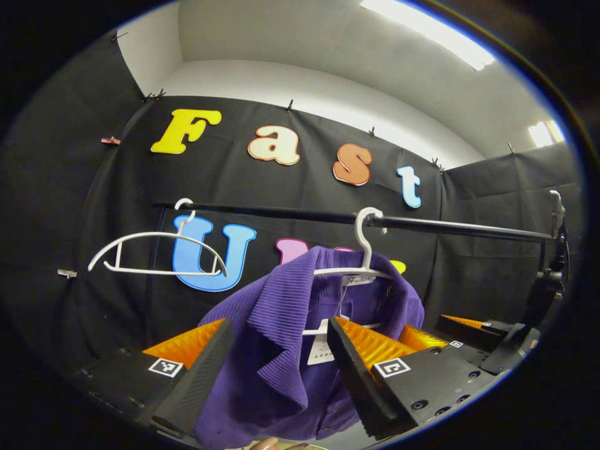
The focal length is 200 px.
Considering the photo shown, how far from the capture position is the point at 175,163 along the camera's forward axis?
69.1cm

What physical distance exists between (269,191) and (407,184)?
70.3cm

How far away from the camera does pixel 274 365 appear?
0.142 m

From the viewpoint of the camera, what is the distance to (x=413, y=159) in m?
0.998

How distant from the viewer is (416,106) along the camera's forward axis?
5.372 ft

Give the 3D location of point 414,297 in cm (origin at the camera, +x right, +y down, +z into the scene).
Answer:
(19.5, 13.5, 27.5)

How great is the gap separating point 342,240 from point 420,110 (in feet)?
7.249

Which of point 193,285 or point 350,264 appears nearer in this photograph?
point 350,264

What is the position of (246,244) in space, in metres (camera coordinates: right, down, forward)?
(-0.198, 0.083, 0.719)

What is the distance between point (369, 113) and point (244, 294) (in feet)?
6.492

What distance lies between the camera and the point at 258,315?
0.169m

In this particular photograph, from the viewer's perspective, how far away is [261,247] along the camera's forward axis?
2.407 ft

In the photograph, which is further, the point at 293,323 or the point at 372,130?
the point at 372,130

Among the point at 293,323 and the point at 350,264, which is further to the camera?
the point at 350,264

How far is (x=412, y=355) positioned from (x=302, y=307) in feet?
0.399

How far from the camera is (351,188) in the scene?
0.869 meters

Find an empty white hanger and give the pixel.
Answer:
(157,253)

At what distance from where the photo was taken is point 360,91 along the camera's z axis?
1.631m
